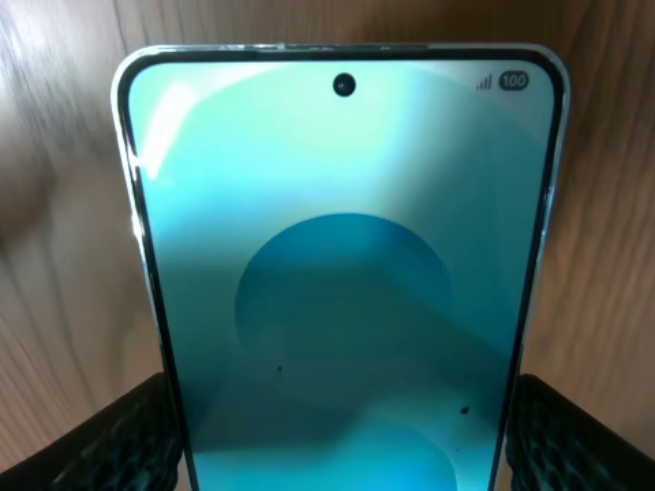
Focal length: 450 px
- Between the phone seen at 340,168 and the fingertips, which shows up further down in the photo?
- the fingertips
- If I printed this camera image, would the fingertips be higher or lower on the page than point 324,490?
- higher
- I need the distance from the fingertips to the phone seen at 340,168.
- approx. 51 mm
